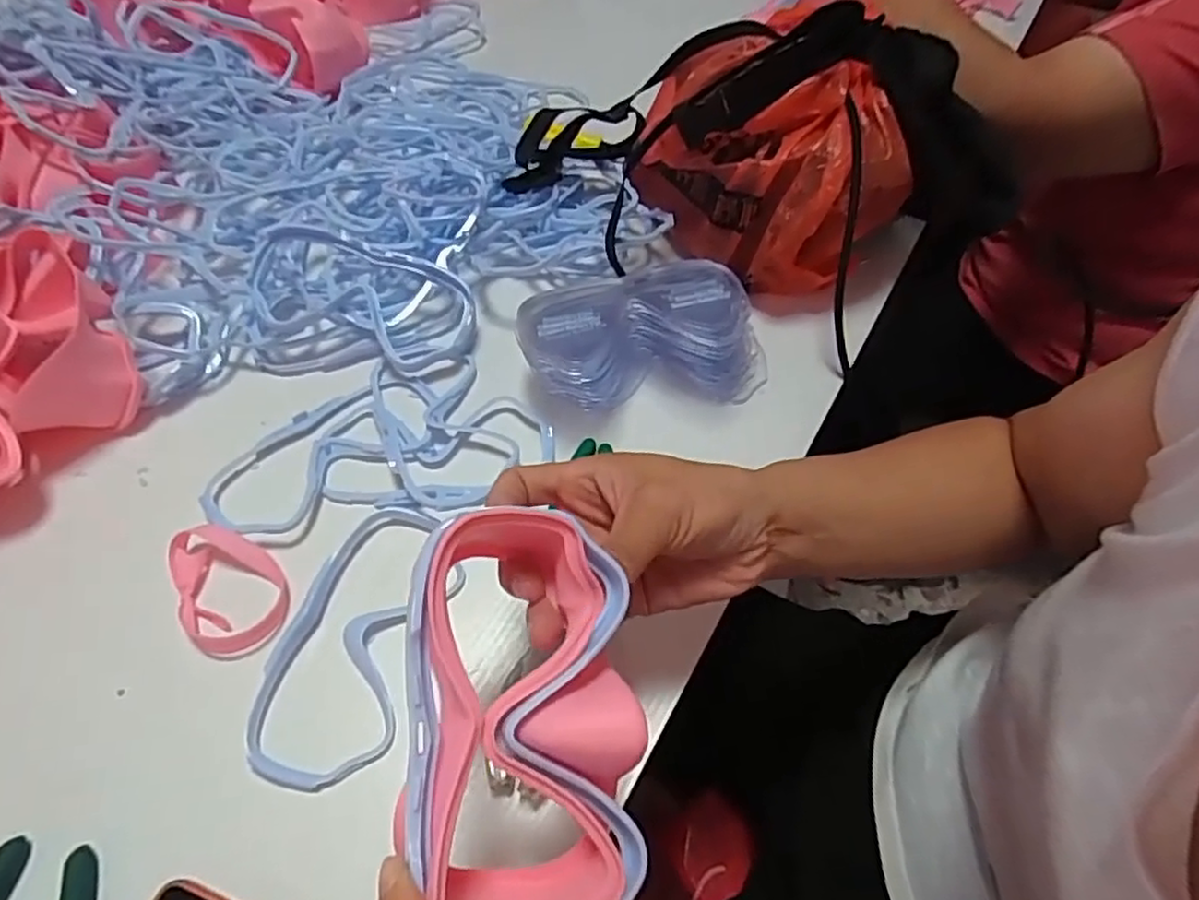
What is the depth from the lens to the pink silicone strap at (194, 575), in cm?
36.6
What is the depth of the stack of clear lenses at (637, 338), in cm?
44.0
